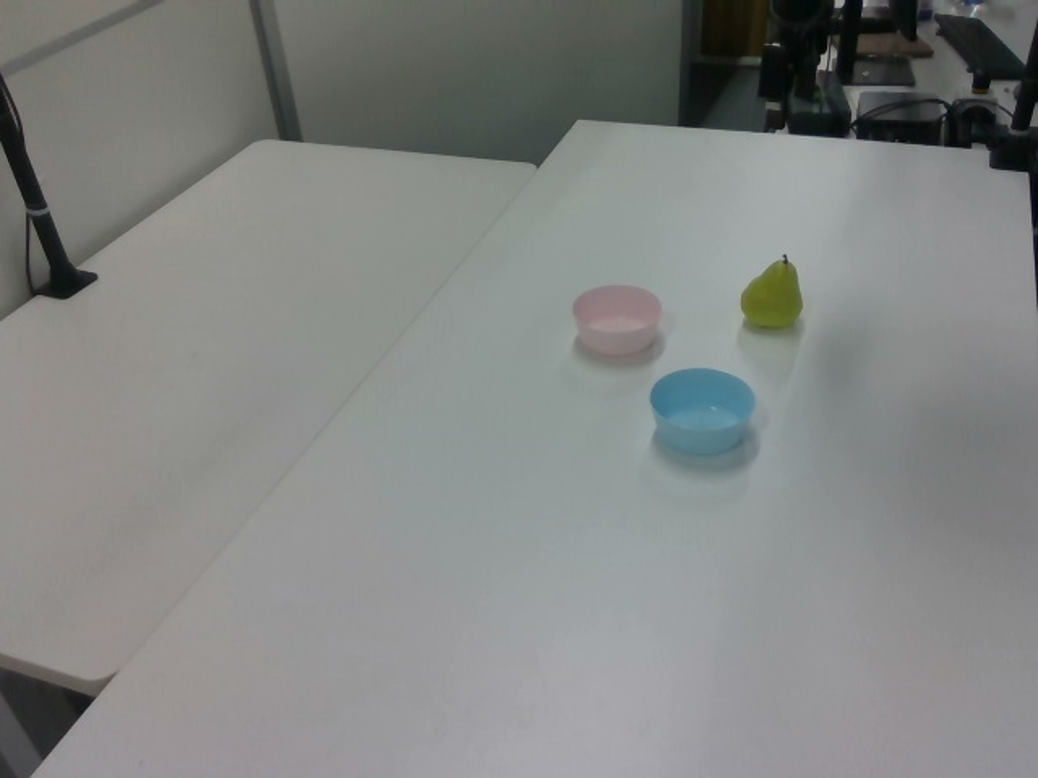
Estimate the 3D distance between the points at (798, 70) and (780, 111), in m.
0.047
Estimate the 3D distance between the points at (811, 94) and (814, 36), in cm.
9.1
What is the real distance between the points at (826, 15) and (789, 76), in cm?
7.2
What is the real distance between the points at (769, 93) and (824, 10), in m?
0.100
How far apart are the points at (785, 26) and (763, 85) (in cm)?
6.4
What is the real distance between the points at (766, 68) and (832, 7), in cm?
9.5
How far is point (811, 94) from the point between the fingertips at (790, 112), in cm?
4.4
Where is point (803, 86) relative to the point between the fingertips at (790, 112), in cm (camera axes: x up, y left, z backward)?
3.6, -2.0, -1.8
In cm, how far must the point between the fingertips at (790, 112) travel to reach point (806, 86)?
4.5
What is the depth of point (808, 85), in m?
1.186
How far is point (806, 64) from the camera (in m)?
1.173
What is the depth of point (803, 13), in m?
1.062
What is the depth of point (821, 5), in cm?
105.9
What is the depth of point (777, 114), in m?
1.121
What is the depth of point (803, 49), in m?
1.097
